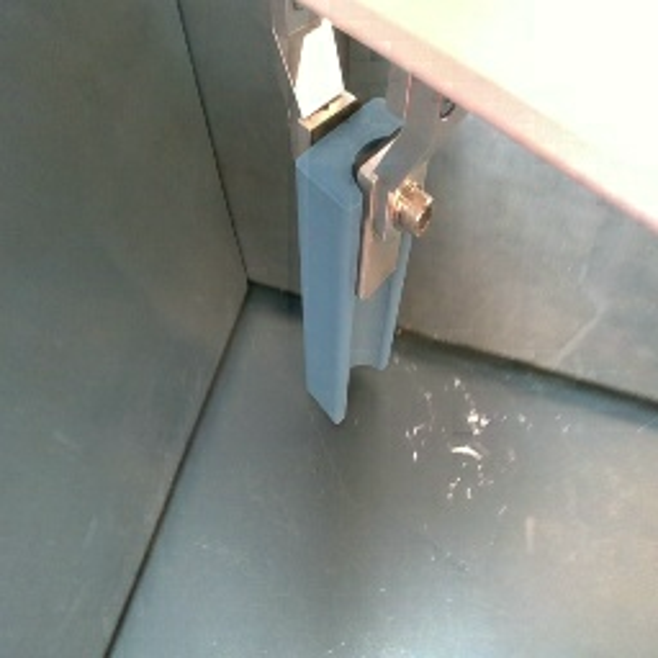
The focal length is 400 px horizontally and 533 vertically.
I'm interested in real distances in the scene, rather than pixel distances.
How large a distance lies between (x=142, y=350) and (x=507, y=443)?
179 millimetres

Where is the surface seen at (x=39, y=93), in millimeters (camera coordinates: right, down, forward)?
(-117, -75, 166)

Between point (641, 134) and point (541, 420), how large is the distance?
17.1 centimetres

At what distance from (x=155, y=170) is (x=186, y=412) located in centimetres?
9.2

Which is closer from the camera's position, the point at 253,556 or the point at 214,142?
the point at 253,556

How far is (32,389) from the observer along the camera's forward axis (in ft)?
0.492

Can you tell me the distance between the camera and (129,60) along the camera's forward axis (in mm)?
198

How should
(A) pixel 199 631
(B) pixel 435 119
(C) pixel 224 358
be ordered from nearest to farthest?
(B) pixel 435 119
(A) pixel 199 631
(C) pixel 224 358

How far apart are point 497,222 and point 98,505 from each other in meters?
0.207

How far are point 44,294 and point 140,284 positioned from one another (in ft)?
0.127

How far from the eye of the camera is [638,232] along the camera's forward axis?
0.191 m

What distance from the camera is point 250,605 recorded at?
169mm

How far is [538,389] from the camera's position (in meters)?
0.213

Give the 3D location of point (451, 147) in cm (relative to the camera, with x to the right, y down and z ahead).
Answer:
(6.6, -7.1, 20.4)

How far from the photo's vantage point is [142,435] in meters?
0.177

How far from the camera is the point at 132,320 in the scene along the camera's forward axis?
0.182 m

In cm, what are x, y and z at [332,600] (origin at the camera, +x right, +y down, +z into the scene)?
(0.5, 8.5, 17.0)

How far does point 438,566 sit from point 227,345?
13.6cm

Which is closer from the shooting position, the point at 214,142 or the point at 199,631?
the point at 199,631

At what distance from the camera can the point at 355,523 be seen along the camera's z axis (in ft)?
0.603

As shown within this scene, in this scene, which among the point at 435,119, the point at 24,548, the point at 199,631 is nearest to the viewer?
the point at 435,119

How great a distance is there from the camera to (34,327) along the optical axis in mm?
153

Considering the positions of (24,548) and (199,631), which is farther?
(199,631)
